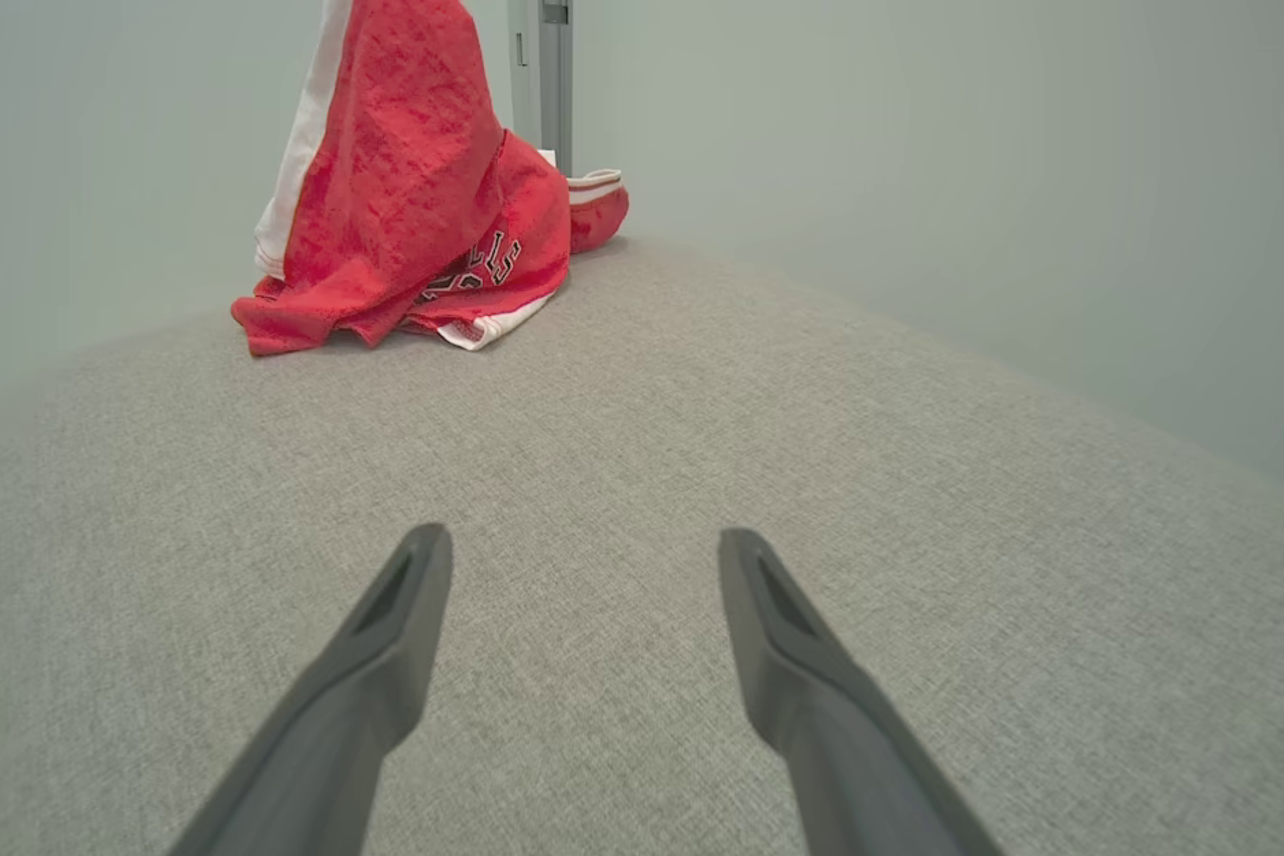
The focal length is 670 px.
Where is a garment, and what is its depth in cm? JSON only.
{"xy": [415, 192], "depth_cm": 32.2}
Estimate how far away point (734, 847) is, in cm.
15.0
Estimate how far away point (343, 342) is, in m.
0.37
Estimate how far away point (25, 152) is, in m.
0.63
